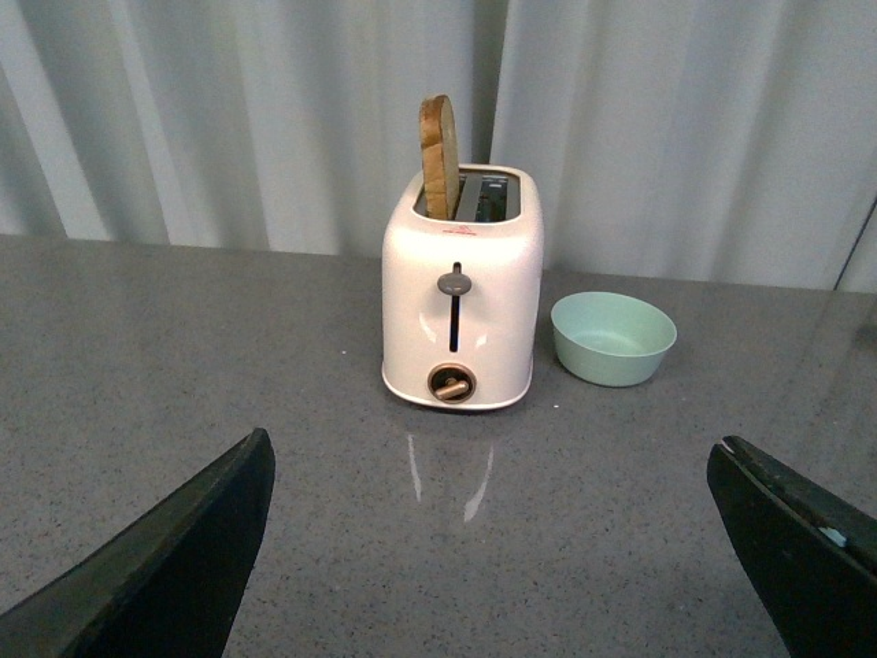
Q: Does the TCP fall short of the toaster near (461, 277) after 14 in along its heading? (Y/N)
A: N
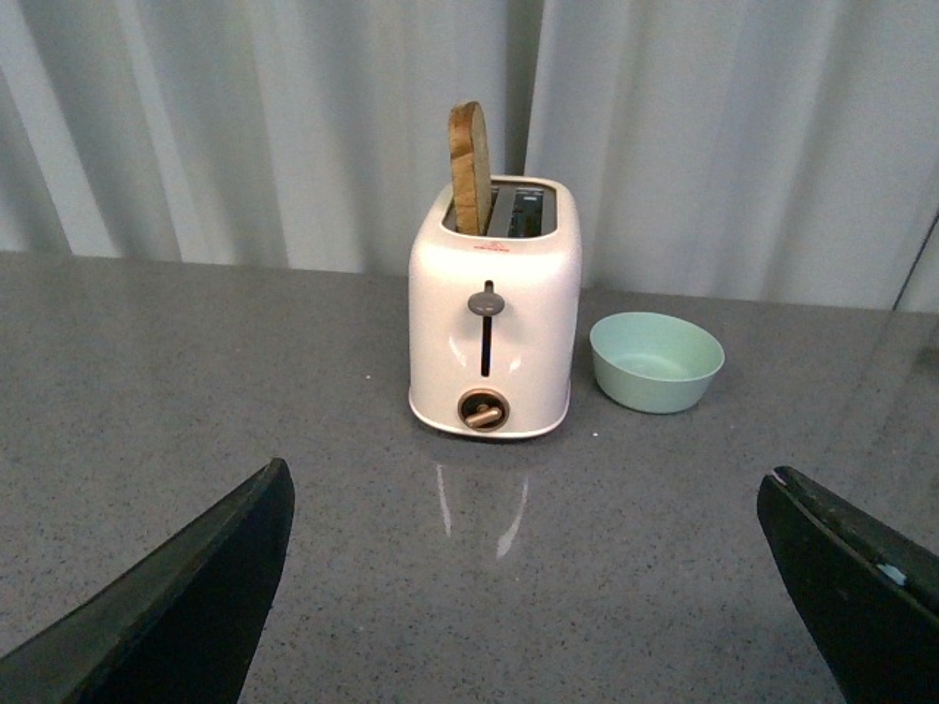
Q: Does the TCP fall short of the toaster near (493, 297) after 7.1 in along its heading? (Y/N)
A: Y
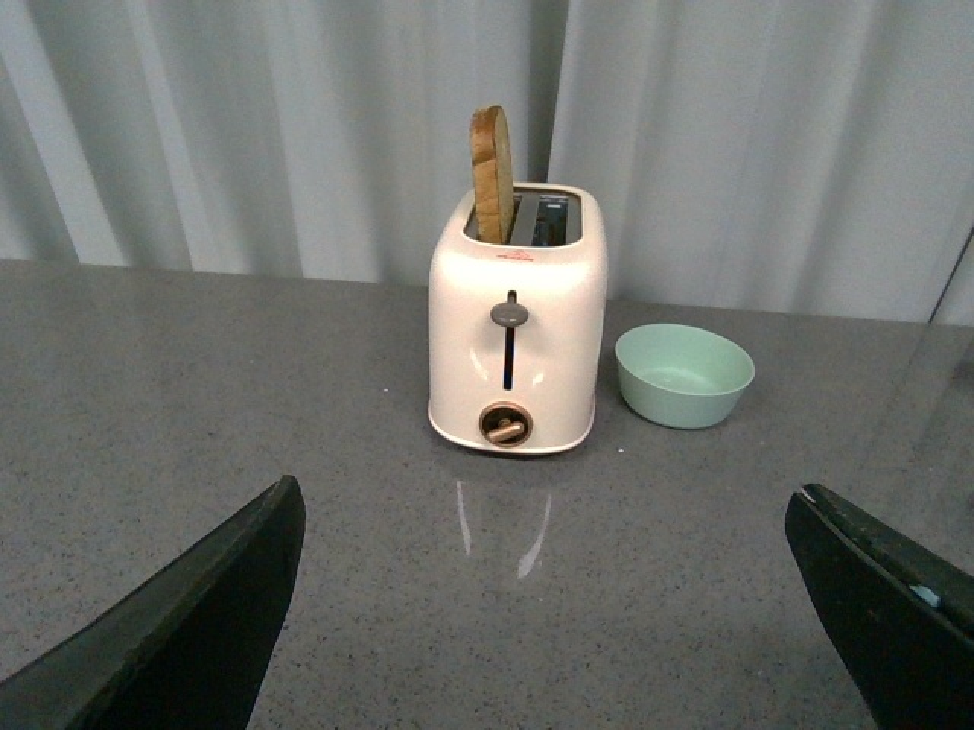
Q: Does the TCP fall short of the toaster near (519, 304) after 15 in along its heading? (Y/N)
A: N
